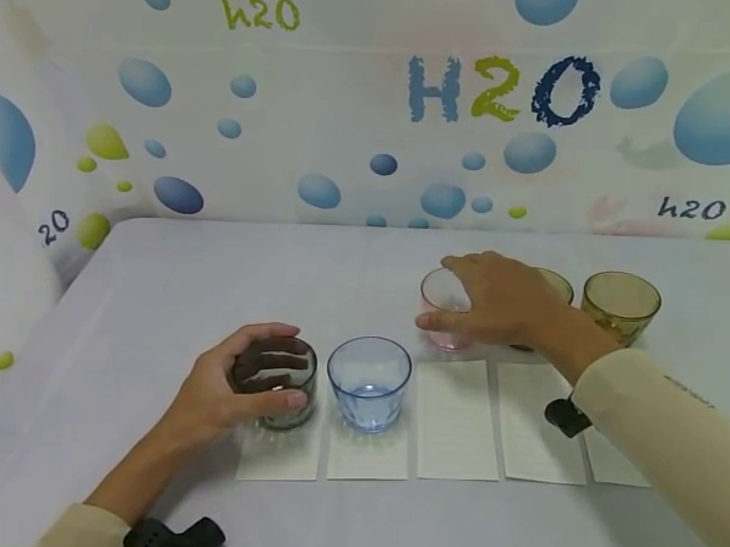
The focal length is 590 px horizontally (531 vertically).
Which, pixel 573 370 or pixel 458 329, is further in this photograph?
pixel 458 329

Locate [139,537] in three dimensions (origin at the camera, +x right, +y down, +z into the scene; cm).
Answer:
(-16.3, 21.3, 43.5)

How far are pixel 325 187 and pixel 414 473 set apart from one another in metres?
0.41

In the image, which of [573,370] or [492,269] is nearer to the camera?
[573,370]

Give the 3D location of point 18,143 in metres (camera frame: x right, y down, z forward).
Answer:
(-0.381, -0.159, 0.666)

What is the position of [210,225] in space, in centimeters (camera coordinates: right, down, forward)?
(-20.4, -7.0, 78.9)

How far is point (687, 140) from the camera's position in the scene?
2.099 feet

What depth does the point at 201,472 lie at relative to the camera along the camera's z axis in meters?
0.51

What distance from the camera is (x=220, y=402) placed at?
45.9 centimetres

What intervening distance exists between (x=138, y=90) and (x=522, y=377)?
1.772 ft

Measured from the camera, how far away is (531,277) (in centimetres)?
52.3

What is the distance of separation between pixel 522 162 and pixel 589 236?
165mm

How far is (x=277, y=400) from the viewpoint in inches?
18.68

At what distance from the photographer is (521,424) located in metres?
0.54

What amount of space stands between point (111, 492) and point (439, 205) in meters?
0.50

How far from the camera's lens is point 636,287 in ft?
1.89

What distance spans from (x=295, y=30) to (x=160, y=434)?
440mm

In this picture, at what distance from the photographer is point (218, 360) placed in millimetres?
499

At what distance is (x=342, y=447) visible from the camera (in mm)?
529

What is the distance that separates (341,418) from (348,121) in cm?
36.1
